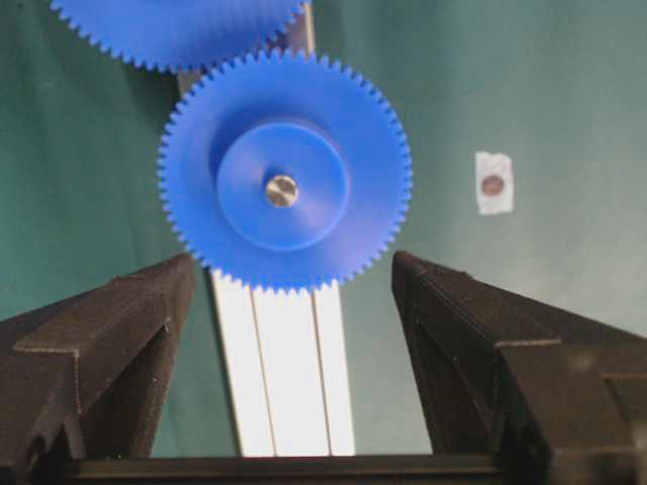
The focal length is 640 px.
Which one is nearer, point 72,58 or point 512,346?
point 512,346

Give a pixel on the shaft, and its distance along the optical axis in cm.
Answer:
(281, 191), 21.1 cm

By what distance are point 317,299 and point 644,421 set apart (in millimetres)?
262

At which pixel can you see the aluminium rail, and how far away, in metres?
(288, 384), 0.366 metres

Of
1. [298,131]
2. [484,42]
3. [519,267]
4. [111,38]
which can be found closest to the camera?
[298,131]

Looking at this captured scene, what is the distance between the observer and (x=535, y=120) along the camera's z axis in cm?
32.4

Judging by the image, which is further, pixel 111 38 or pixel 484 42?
pixel 484 42

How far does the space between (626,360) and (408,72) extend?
0.246 m

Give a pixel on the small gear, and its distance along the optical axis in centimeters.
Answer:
(285, 170), 21.2 centimeters

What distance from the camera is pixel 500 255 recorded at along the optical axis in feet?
1.152

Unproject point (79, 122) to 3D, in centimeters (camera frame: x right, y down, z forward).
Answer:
(-12.1, -6.0, 33.5)

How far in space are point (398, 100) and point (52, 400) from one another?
0.261 metres

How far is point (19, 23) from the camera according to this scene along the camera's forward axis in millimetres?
319

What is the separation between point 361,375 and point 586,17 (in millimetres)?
225

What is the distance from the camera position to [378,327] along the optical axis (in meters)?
0.369

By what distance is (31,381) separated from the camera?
3.56 inches

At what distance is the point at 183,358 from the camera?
382 mm

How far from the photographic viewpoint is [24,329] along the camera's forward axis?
0.351 ft

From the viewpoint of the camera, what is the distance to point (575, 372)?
0.300ft

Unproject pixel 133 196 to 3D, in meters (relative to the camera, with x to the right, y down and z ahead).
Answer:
(-0.096, -0.023, 0.348)
